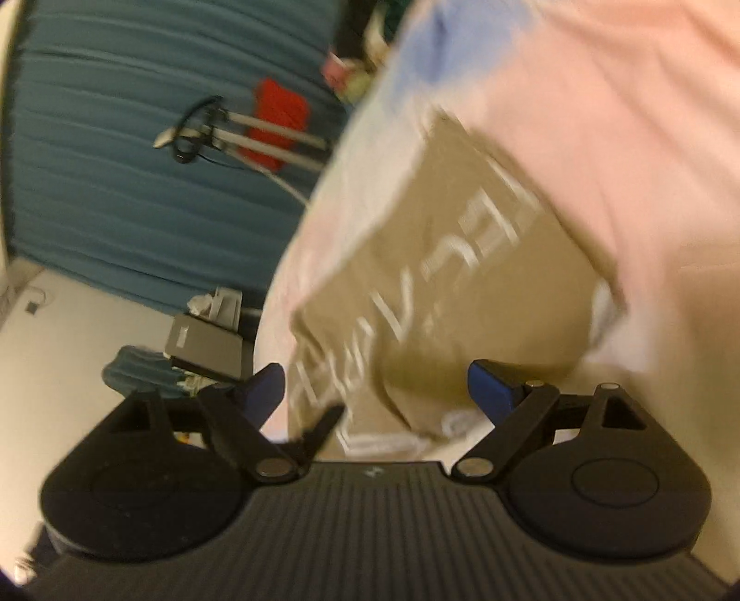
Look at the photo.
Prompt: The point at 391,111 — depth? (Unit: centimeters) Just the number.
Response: 43.0

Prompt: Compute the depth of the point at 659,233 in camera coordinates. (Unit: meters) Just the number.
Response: 0.120

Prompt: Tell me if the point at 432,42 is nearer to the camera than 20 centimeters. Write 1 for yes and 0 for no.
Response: 0

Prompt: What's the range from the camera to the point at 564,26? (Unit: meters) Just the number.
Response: 0.184

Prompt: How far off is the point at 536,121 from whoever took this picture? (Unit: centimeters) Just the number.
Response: 21.2

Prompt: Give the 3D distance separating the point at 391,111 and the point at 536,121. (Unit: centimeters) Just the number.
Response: 26.5

